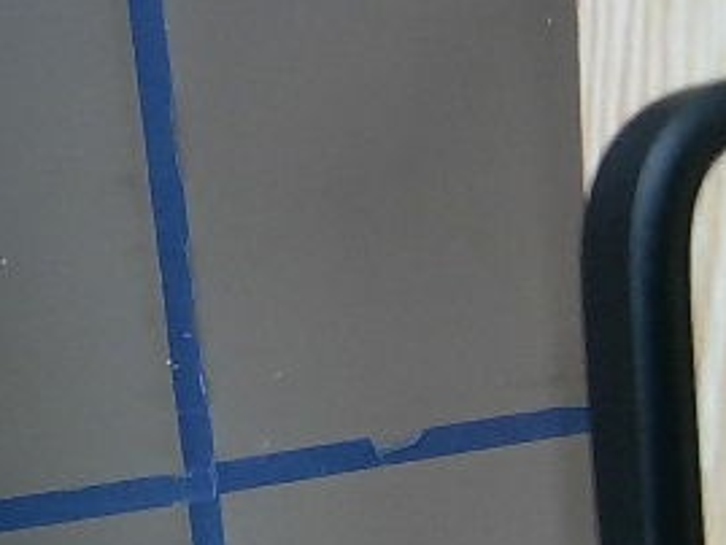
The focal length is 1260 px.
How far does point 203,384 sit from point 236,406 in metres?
0.012

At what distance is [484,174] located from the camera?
38.4 cm

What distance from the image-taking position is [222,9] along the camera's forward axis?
0.357 meters

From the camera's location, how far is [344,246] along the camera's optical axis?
1.227 feet

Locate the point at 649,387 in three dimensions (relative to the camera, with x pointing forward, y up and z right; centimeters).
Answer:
(13.9, -1.2, 3.1)

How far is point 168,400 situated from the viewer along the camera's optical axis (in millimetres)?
363

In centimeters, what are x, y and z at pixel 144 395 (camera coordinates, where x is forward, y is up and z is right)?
(36.1, -3.5, -6.3)

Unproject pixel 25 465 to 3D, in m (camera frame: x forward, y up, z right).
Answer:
(0.353, -0.055, -0.097)

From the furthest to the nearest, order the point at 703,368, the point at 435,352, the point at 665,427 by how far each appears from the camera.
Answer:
1. the point at 435,352
2. the point at 703,368
3. the point at 665,427

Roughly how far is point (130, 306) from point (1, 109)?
0.065 metres

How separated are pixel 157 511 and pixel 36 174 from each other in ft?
0.342

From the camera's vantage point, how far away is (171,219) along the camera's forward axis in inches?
14.12

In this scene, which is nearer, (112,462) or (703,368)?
(703,368)

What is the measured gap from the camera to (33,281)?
349 millimetres

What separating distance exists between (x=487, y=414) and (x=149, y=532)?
0.359ft

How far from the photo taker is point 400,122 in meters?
0.375

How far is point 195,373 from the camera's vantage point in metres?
0.365

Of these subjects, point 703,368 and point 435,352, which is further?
point 435,352

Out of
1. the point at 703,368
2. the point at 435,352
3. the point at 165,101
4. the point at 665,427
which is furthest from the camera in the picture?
the point at 435,352

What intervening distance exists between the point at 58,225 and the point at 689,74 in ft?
0.617

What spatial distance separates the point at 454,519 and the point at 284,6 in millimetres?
163

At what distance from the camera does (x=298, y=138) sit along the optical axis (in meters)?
0.367
